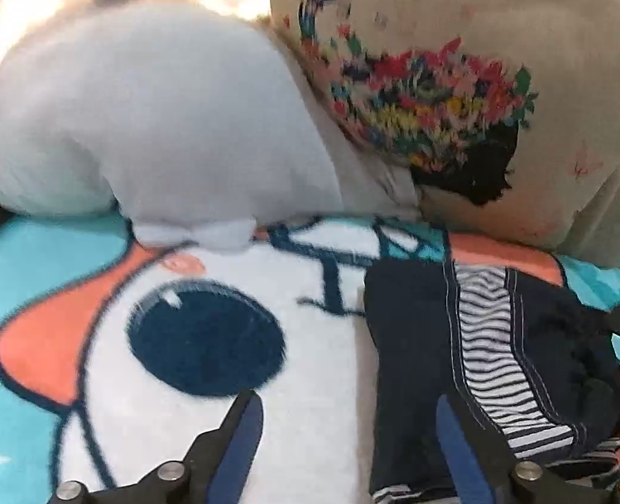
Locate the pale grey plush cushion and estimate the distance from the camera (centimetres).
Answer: column 144, row 113, 23.9 centimetres
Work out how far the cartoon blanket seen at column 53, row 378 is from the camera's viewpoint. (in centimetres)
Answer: 17.3 centimetres from the camera.
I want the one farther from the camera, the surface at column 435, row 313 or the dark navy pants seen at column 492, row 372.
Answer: Probably the surface at column 435, row 313.
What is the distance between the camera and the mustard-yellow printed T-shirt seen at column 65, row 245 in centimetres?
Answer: I don't see any mustard-yellow printed T-shirt in this image.
